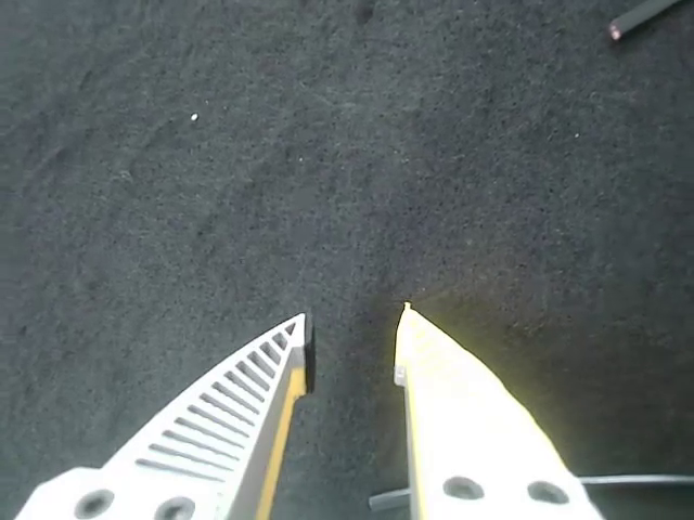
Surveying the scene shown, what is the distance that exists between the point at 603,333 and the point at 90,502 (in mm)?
123

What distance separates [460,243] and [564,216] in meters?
0.028

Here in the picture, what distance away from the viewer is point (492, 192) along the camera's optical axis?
140 millimetres

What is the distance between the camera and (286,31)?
0.511ft

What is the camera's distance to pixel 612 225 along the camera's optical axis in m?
0.133

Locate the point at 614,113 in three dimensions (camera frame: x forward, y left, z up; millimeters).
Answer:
(135, -76, 38)

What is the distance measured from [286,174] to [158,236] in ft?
0.153

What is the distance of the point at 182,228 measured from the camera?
0.159 m

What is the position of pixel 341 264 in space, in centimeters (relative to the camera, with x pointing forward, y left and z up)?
(14.7, -0.2, -0.3)

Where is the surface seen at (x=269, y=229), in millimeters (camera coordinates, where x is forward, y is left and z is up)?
(152, 20, 8)

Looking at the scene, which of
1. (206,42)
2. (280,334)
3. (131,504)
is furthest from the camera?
(206,42)

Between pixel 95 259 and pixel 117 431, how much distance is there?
5.6 cm

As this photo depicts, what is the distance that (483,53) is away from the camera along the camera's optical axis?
14.3cm

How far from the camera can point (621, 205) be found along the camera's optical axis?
0.133 m

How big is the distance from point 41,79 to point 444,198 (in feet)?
0.474

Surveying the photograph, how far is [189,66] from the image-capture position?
16.2 cm

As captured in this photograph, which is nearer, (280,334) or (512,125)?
(280,334)

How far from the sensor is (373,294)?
0.144 meters

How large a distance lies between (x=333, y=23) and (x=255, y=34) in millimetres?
25

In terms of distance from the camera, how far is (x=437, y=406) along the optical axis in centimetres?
9.2

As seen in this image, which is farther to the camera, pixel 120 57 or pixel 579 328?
pixel 120 57

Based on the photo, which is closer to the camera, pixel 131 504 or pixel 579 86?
pixel 131 504

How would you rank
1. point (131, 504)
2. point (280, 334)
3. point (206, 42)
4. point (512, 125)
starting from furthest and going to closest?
1. point (206, 42)
2. point (512, 125)
3. point (280, 334)
4. point (131, 504)
